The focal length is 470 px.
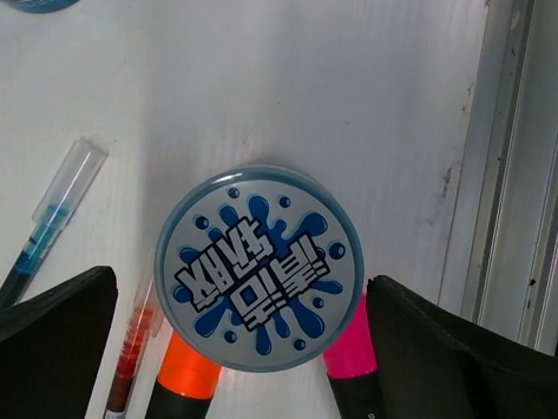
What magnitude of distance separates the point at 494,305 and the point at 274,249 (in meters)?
0.13

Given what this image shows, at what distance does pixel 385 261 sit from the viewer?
0.684ft

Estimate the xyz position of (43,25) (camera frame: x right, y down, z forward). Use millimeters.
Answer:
(-101, -79, 197)

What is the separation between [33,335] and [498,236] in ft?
0.62

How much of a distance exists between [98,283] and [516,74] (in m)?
0.18

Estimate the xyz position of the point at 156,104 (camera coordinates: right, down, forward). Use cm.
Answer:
(-5.3, -4.5, 20.0)

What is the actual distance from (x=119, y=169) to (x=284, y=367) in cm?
11.7

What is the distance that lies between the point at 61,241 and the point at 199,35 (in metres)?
0.11

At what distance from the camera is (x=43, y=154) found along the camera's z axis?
0.20m

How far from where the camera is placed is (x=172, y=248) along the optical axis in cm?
13.7

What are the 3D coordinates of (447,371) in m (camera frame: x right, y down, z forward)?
(0.031, 0.030, 0.086)

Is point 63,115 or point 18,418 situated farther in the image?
point 63,115

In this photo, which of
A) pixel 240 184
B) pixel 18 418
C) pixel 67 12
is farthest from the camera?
pixel 67 12

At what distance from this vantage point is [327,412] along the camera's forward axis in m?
0.22

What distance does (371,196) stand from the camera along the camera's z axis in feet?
0.67

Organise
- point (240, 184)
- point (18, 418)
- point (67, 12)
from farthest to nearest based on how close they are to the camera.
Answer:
point (67, 12) > point (240, 184) > point (18, 418)

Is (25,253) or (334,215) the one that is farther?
(25,253)

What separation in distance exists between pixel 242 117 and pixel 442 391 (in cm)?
14.3

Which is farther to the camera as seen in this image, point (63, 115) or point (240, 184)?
point (63, 115)

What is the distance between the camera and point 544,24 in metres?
0.20

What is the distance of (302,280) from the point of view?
5.46 inches

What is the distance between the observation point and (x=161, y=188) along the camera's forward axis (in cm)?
20.4

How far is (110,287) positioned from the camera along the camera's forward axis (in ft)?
0.48
